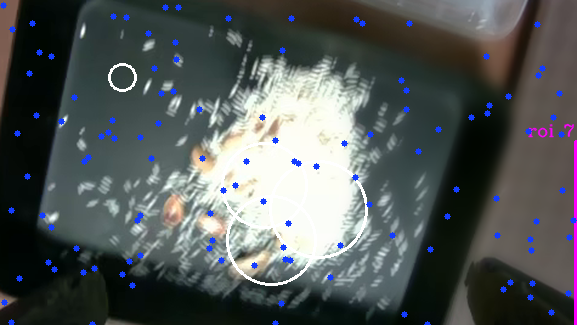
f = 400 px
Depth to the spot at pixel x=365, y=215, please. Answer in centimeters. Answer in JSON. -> {"result_cm": 26.4}
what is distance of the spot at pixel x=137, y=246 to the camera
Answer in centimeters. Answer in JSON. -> {"result_cm": 26.1}
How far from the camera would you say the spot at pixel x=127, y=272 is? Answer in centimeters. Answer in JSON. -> {"result_cm": 26.4}
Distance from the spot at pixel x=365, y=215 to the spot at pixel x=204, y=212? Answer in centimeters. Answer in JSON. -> {"result_cm": 10.6}
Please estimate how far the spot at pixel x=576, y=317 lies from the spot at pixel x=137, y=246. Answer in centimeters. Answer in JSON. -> {"result_cm": 24.6}
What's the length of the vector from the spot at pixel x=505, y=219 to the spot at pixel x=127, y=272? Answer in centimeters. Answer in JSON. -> {"result_cm": 25.7}
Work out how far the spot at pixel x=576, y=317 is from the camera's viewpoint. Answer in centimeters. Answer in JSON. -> {"result_cm": 6.5}
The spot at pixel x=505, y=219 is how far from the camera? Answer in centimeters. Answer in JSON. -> {"result_cm": 27.2}
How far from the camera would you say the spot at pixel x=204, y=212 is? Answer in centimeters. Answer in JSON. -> {"result_cm": 25.8}
